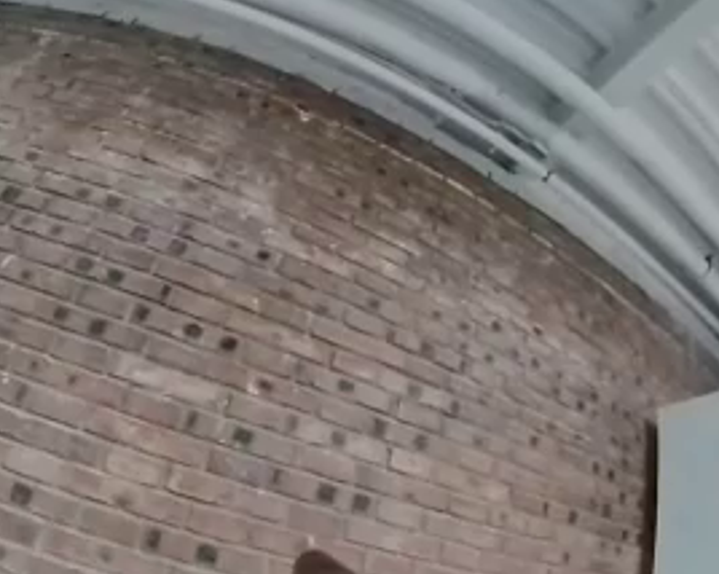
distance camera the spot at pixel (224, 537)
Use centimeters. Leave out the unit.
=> 63.2
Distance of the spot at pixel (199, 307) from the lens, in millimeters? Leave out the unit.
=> 848
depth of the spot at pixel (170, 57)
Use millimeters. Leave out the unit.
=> 1235
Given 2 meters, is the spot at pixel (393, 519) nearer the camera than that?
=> yes
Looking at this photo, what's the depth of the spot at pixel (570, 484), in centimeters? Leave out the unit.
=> 102.1
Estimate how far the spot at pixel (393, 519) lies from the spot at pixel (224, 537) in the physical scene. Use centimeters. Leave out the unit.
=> 36.8
